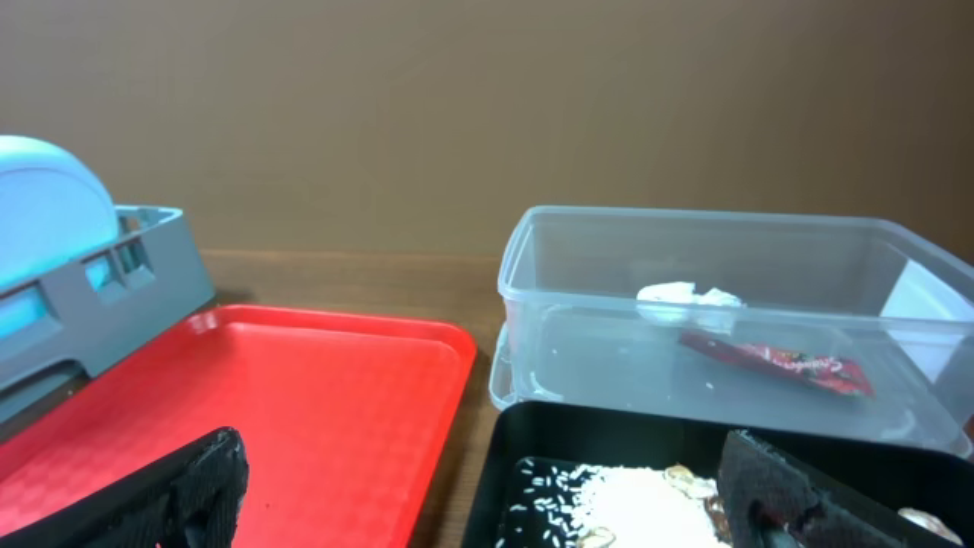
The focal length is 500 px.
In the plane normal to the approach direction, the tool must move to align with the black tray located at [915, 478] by 24.4 centimeters right and 14.9 centimeters down.
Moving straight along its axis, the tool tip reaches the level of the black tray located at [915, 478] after 13.3 centimeters.
